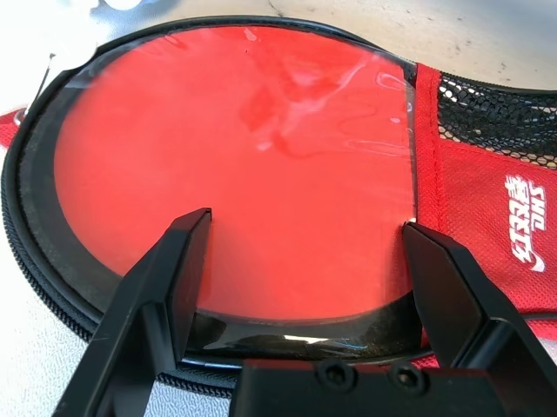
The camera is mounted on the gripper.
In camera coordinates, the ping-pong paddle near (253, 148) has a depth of 14.7 cm.
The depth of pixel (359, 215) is 13.6 cm.
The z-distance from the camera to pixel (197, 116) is 15.2 cm.
